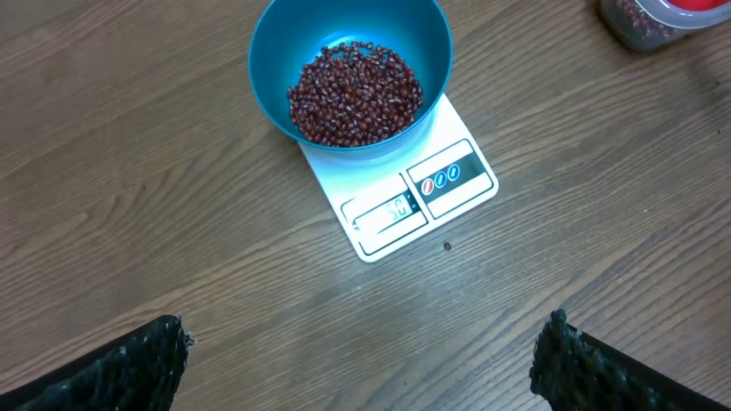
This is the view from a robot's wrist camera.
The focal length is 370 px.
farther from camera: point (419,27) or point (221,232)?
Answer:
point (221,232)
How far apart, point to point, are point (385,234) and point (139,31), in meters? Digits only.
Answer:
0.389
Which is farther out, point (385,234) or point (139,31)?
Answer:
point (139,31)
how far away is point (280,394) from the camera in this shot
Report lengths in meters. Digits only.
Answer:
0.349
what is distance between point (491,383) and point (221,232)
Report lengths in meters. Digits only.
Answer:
0.302
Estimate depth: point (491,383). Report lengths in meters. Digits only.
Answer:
0.337
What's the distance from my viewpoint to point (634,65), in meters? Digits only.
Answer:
0.388
